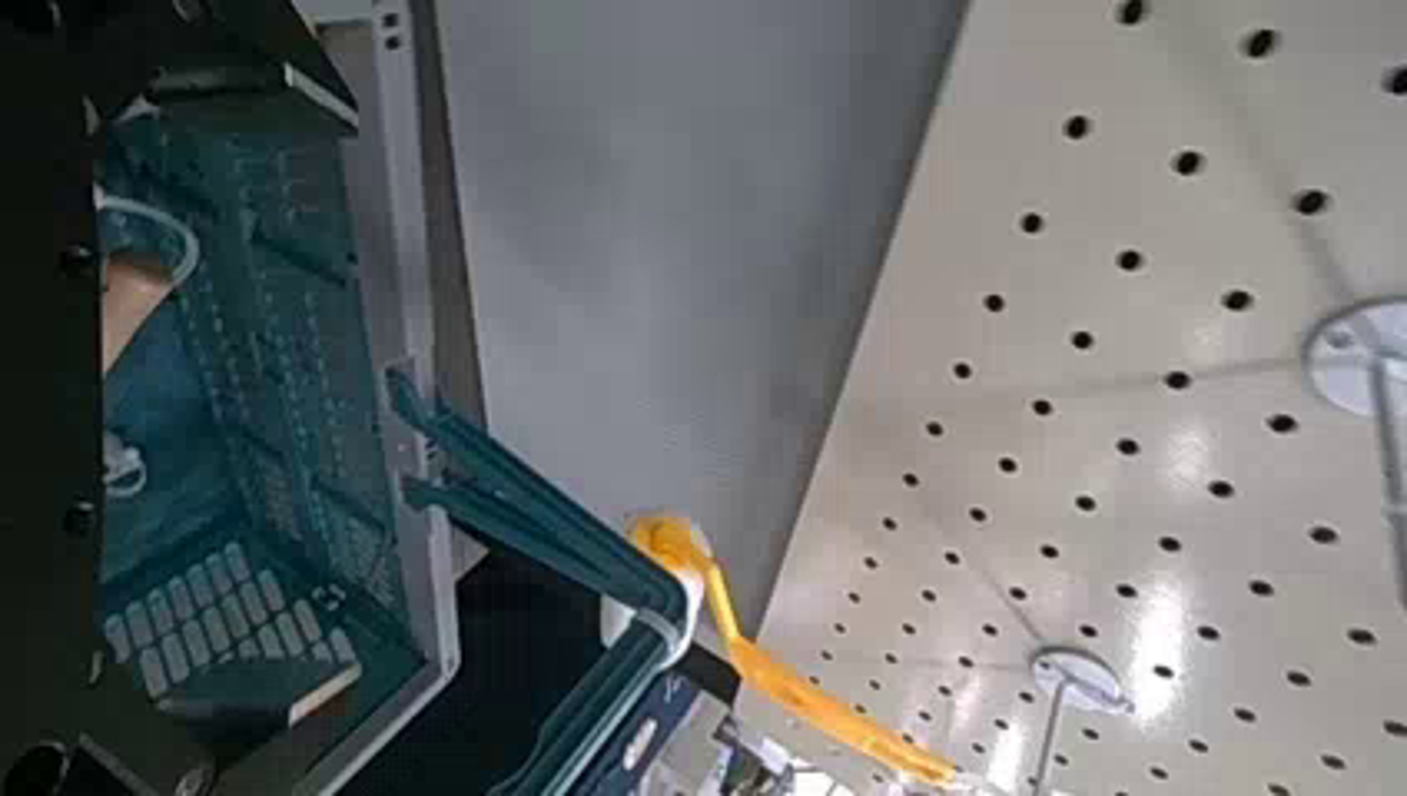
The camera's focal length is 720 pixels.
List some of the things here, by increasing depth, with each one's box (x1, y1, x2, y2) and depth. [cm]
1. white pegboard: [763, 0, 1407, 796], 23.6 cm
2. teal plastic basket: [388, 371, 687, 796], 25.6 cm
3. orange strap: [630, 517, 956, 786], 27.6 cm
4. teal plastic basket: [100, 119, 431, 740], 37.2 cm

